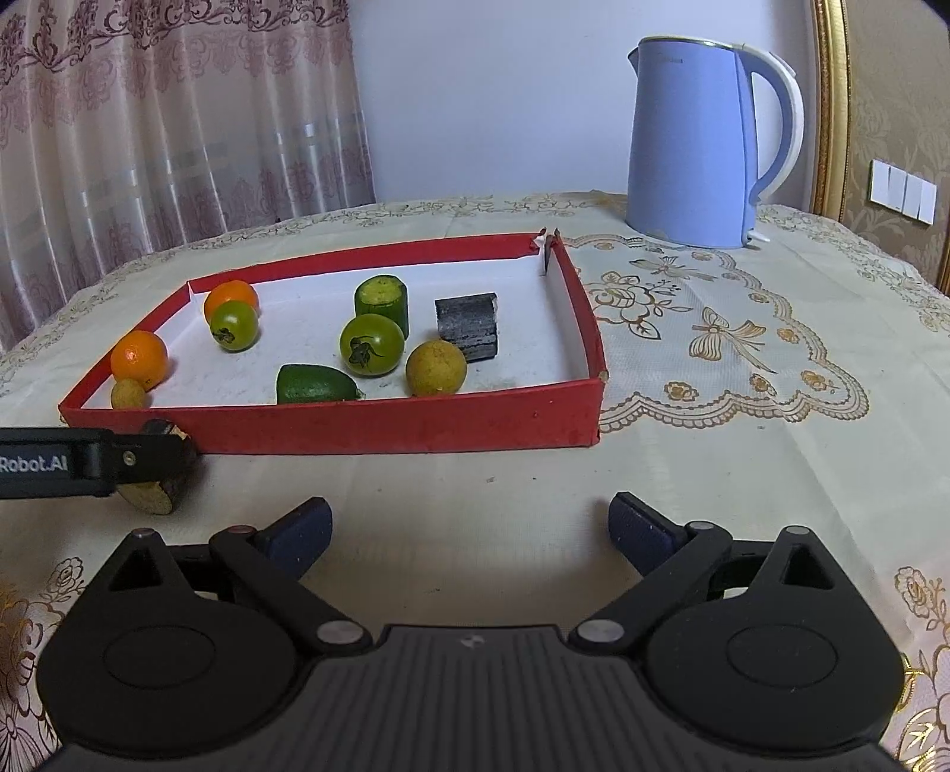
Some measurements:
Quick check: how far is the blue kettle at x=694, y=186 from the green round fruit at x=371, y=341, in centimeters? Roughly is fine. 36 cm
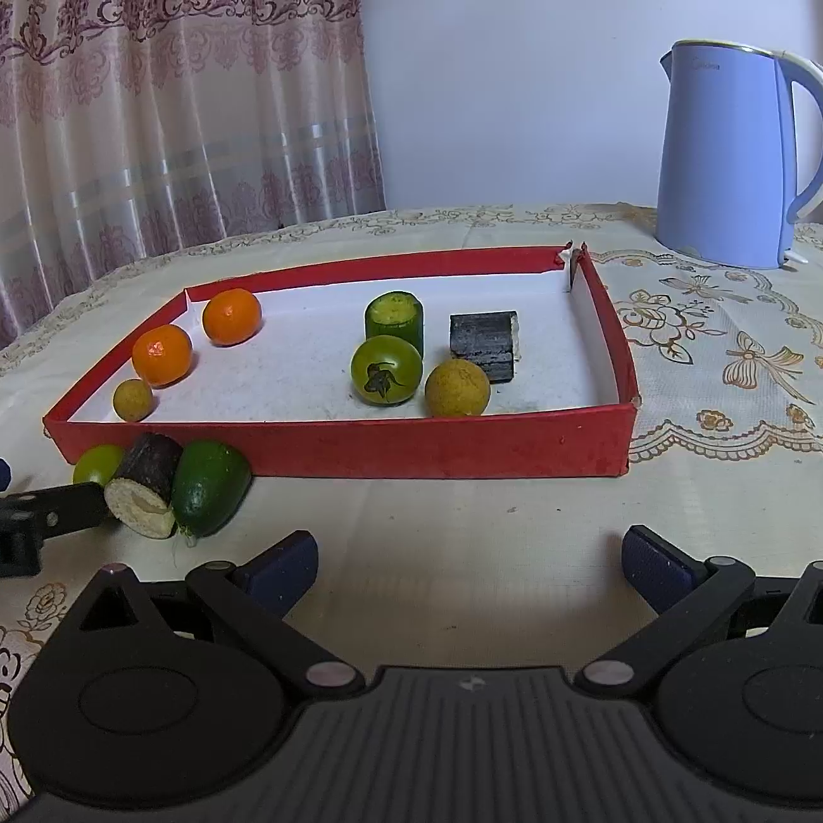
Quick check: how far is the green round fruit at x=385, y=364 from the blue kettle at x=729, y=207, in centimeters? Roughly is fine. 37 cm
